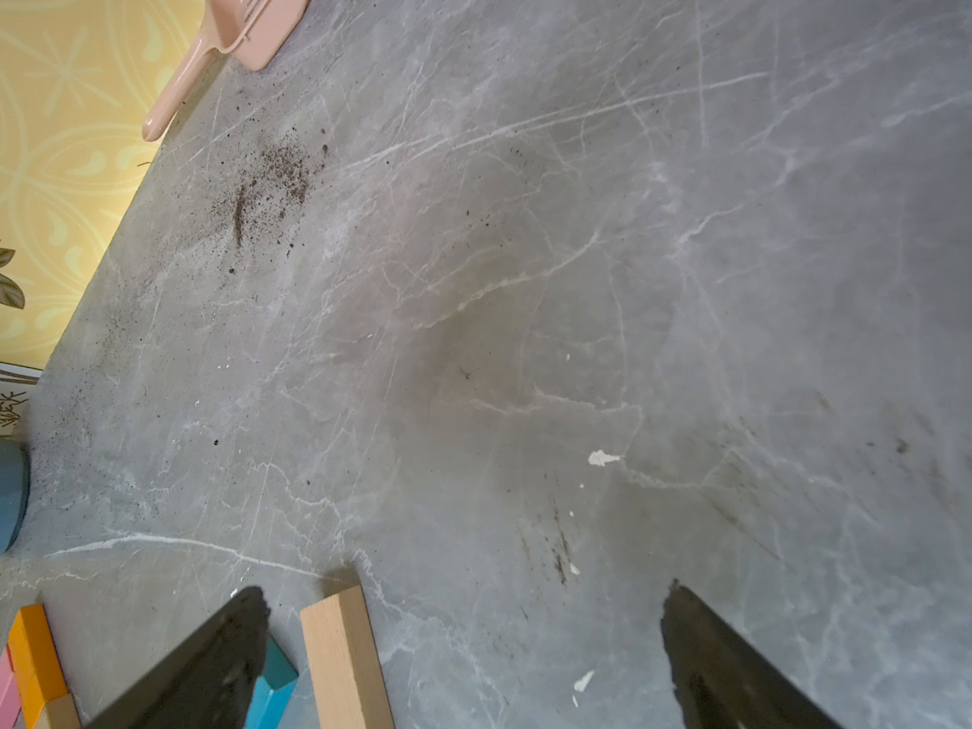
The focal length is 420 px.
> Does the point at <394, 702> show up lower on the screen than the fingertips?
yes
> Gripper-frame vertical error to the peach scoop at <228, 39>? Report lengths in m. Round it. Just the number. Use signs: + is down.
-0.15
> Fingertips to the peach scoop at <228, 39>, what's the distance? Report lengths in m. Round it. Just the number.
0.37
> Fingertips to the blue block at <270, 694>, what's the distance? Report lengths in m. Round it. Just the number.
0.15
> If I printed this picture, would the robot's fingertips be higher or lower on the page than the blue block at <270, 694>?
higher
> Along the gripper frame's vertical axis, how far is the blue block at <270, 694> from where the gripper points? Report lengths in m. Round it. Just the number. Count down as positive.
0.12
